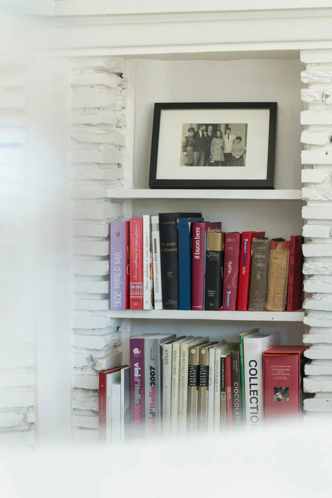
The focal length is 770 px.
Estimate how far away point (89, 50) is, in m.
1.97
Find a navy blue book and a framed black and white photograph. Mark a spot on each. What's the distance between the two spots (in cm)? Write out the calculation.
Navy blue book: pixel (185, 261), depth ≈ 195.8 cm
Framed black and white photograph: pixel (213, 146), depth ≈ 199.4 cm
Gap in the image plane ≈ 30.5 cm
Depth gap = 199.4 - 195.8 = 3.6 cm
Distance = √(gap in the image plane² + depth gap²) = √(30.5² + 3.6²) = 30.7 cm
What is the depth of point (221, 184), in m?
1.95
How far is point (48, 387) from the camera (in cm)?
190.8
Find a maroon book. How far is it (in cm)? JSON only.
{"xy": [198, 265], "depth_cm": 195.8}
